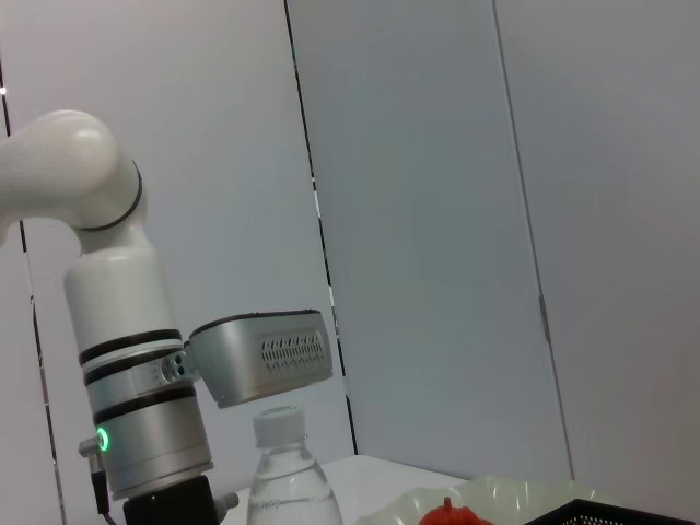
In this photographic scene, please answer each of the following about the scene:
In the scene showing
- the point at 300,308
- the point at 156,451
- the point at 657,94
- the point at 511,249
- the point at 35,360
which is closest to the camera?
the point at 156,451

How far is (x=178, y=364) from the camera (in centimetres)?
37.2

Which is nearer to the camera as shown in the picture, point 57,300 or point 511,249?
point 511,249

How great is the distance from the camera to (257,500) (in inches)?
14.15

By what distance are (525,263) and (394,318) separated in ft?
0.82

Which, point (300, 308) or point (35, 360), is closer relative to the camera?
point (35, 360)

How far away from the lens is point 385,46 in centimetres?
83.2

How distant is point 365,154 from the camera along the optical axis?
0.89m

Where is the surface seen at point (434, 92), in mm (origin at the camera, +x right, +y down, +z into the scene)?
(89, -198, 765)

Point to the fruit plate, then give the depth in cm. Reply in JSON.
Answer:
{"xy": [514, 496], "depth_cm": 57.8}

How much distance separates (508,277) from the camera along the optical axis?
701mm

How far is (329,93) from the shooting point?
37.39 inches

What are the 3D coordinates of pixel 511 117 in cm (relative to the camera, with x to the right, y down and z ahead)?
(15.6, -14.9, 67.5)

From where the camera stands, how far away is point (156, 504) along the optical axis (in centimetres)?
34.8

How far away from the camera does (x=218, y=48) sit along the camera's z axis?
96.1cm

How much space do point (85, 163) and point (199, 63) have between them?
2.038 feet

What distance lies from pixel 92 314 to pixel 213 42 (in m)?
0.68

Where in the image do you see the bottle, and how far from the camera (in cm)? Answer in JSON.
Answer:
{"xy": [287, 471], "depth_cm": 36.5}

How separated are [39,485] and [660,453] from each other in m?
0.69
